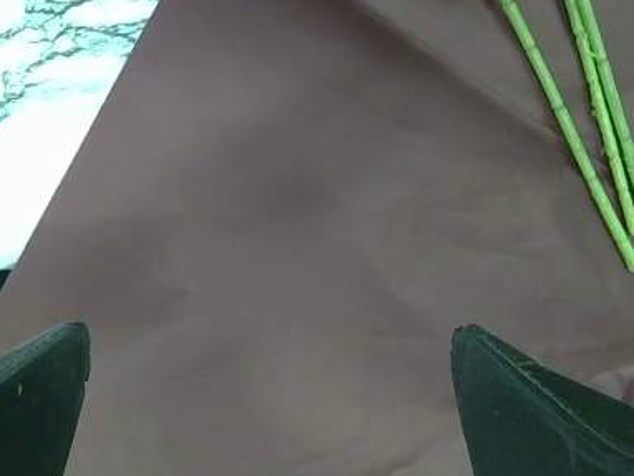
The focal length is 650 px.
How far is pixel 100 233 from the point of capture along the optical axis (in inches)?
11.08

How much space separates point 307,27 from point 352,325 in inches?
5.35

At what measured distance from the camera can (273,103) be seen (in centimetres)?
28.5

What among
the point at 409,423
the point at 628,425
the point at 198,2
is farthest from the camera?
the point at 409,423

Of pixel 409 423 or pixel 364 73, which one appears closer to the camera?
pixel 364 73

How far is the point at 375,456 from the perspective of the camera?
1.030 ft

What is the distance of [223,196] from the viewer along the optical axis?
28.8 cm

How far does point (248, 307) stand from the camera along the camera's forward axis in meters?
0.295

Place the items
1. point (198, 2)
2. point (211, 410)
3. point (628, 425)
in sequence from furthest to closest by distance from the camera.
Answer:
point (211, 410) → point (198, 2) → point (628, 425)

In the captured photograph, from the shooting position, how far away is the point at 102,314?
282 millimetres

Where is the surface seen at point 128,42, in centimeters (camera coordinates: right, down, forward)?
(-8.0, -8.3, 27.3)

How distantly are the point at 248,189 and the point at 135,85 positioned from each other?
0.065 meters

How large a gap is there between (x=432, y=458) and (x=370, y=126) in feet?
0.542

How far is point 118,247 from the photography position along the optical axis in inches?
11.14

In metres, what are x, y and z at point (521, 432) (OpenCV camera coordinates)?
(0.033, 0.032, 0.105)

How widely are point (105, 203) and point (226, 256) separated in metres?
0.058

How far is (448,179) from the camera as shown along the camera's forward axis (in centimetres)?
30.2

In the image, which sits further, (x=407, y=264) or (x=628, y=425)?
(x=407, y=264)

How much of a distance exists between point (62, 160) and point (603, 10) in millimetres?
251

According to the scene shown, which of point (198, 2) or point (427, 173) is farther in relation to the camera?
point (427, 173)

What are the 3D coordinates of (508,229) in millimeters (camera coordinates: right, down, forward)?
(91, -4, 311)

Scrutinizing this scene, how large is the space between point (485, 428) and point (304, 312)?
7.13 inches

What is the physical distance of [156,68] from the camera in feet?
0.907
